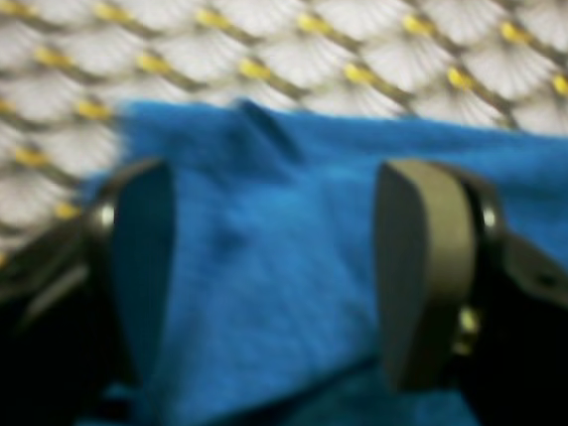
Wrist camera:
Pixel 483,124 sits 19.1 centimetres from the camera.
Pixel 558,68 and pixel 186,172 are 13.7 centimetres apart.
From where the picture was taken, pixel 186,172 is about 18.5 centimetres away.
